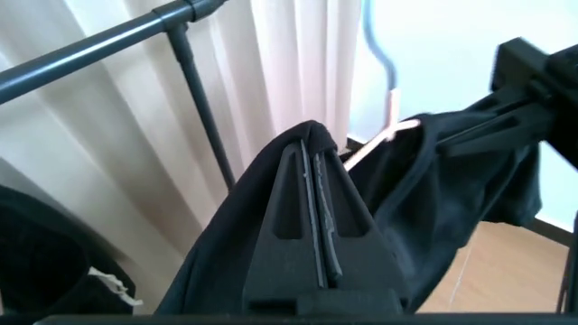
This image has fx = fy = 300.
Of the two, point <86, 31> and point <340, 58>, which is closest to the camera?

point <86, 31>

Tell me how far into the scene point <189, 194> sits, measured from the camera. Answer in centimeters. Digits only.

84.0

What's the z-distance of point <470, 68> from the camera? Answer in centimeters. Digits only.

114.8

Tell me the distance from the viewpoint to point <493, 27>. Answer in centimeters. Digits only.

100.9

How far off is point <262, 102> from whoever took this picture? Answer in centimeters. Digits only.

88.4

